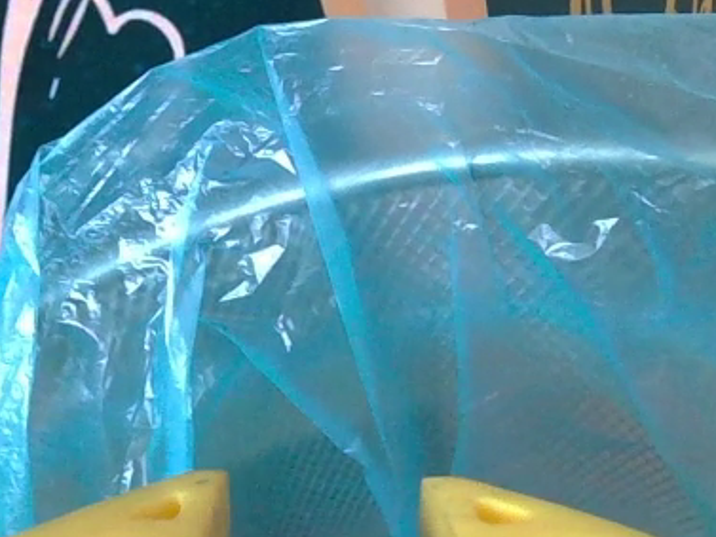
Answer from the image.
From the look of it, the spot at pixel x=424, y=217 is 13.7 centimeters from the camera.
In the real scene, the spot at pixel x=680, y=124 and the spot at pixel x=640, y=296 are separated by 3.2 centimeters, point to point.
The estimated depth of the spot at pixel x=640, y=296 from the camera is 13.6 centimeters.
The direct distance between the spot at pixel x=424, y=217 and the spot at pixel x=21, y=18 works out to 8.4 centimeters.
From the viewpoint of this photo, the spot at pixel x=680, y=124 is 12.0 centimeters away.
The camera is separated from the spot at pixel x=699, y=129 by 11.9 centimeters.
Comparing the spot at pixel x=633, y=283 with the spot at pixel x=454, y=486, the object at greater depth is the spot at pixel x=633, y=283.
The scene depth at the spot at pixel x=21, y=18 is 13.5 centimeters.
